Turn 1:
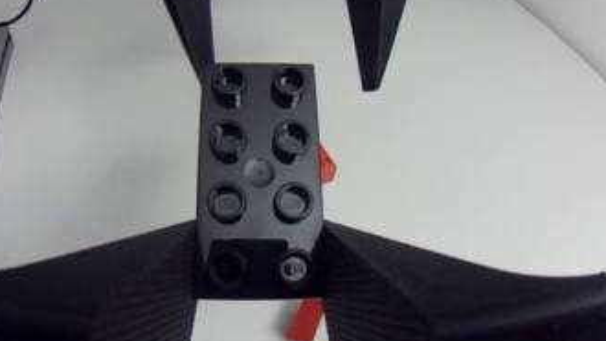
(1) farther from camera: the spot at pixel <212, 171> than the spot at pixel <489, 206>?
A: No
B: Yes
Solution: A
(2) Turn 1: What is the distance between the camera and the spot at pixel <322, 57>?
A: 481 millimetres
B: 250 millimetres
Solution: A
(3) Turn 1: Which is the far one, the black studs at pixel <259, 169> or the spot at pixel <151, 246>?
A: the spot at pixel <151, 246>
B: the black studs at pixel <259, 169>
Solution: B
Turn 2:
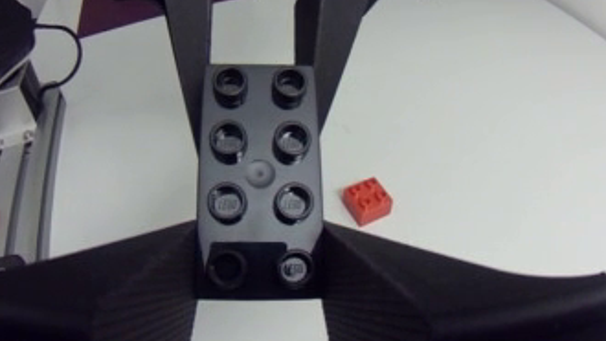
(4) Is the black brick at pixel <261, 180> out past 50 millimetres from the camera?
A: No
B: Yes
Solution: B
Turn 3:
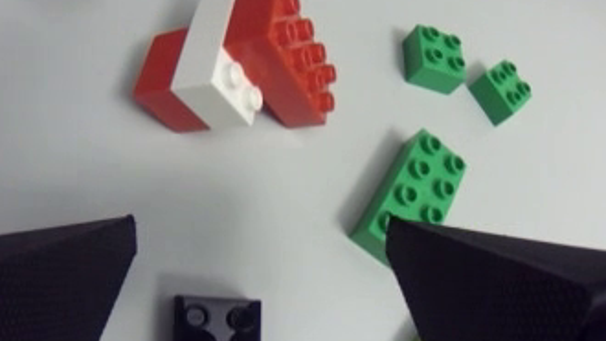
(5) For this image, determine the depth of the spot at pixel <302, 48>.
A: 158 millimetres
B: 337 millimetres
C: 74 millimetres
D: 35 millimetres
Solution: A
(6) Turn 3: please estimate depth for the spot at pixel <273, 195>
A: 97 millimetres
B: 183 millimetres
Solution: B
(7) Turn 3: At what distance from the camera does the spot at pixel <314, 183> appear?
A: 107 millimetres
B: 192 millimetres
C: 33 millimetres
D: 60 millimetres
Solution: B
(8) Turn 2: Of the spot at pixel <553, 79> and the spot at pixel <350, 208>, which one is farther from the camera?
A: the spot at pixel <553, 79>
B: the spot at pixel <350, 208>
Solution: A
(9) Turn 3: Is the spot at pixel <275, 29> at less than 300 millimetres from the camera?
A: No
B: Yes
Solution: B
